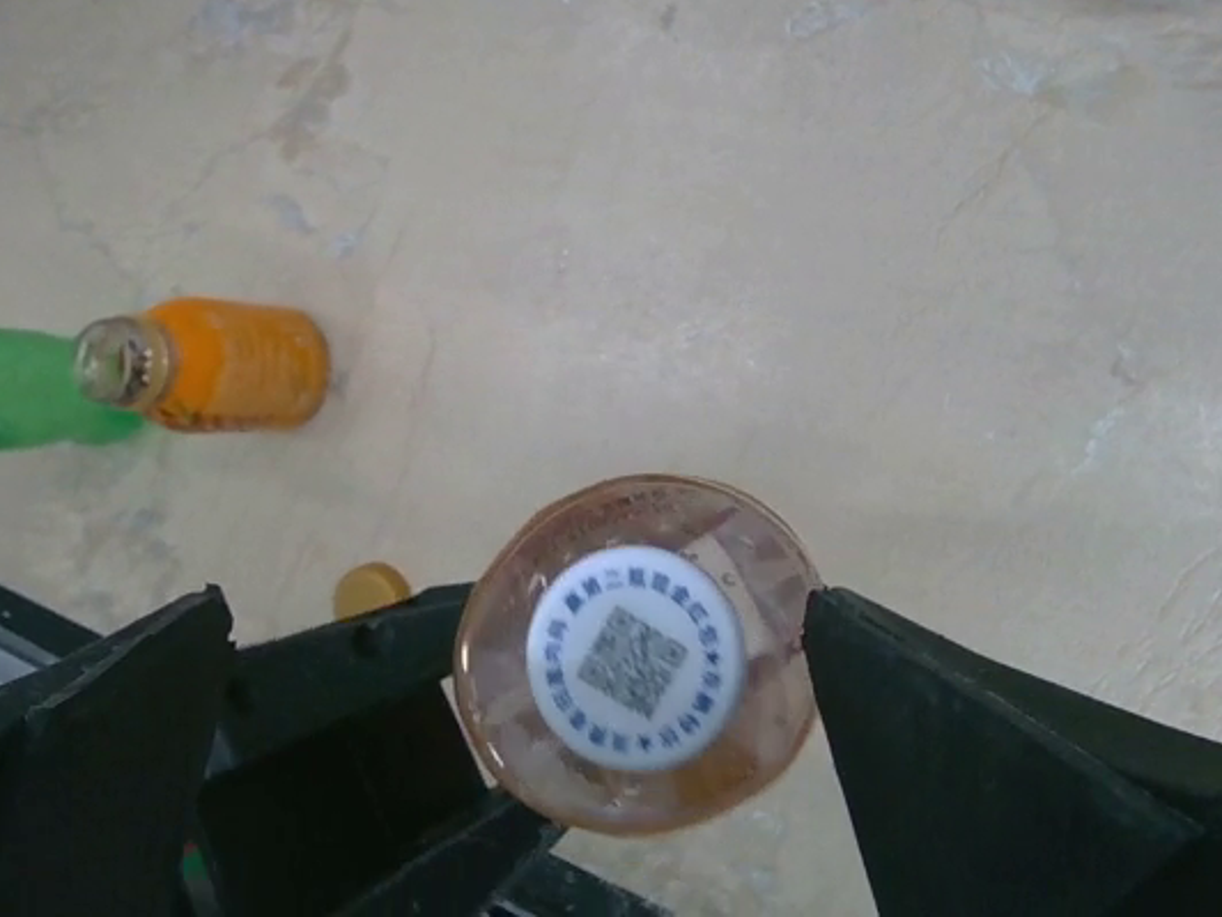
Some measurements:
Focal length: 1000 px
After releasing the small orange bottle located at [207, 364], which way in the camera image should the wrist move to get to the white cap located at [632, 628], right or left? right
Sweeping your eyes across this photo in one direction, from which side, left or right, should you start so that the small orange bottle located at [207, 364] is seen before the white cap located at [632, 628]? left
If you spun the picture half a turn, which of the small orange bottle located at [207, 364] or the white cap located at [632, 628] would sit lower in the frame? the small orange bottle
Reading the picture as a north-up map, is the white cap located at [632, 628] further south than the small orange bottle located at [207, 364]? yes
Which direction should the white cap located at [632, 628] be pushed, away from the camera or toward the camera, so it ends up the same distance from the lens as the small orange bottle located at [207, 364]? away from the camera
